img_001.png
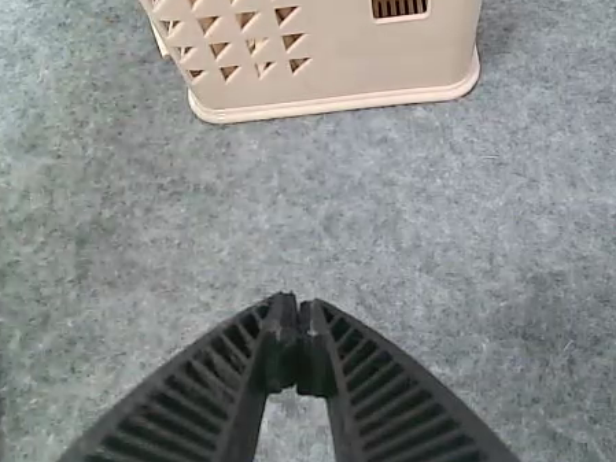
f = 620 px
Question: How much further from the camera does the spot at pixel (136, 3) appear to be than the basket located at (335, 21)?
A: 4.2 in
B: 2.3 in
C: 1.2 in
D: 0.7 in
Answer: A: 4.2 in

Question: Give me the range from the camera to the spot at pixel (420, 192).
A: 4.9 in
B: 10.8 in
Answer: B: 10.8 in

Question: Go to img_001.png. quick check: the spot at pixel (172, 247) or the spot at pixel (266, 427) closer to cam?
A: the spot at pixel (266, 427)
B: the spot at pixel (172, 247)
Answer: A: the spot at pixel (266, 427)

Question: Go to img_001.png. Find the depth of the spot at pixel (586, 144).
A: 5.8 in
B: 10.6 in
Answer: B: 10.6 in

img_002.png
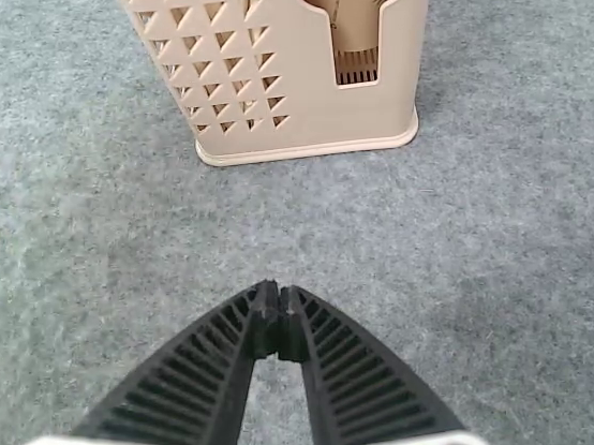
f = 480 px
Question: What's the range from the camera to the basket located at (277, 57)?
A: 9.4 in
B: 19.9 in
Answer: A: 9.4 in

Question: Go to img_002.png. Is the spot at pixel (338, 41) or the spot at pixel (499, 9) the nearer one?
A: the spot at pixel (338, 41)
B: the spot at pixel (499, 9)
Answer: A: the spot at pixel (338, 41)

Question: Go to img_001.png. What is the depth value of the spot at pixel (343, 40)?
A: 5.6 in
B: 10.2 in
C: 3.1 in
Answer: B: 10.2 in

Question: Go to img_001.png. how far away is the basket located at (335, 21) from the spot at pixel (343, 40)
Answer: 0.5 in

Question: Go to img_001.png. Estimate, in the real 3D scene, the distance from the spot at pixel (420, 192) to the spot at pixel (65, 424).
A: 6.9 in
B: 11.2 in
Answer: A: 6.9 in

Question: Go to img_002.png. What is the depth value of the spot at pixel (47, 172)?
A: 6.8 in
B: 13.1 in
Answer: B: 13.1 in

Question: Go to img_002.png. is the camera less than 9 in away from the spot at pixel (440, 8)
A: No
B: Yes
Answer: A: No

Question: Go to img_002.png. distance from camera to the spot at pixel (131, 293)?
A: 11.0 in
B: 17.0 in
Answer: A: 11.0 in

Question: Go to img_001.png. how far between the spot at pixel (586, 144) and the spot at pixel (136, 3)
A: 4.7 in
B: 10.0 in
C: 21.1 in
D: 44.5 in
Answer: B: 10.0 in

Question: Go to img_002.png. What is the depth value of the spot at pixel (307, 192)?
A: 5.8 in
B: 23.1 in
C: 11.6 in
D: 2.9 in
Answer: C: 11.6 in

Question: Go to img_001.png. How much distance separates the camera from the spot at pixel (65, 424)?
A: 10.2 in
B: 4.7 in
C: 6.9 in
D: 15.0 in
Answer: A: 10.2 in

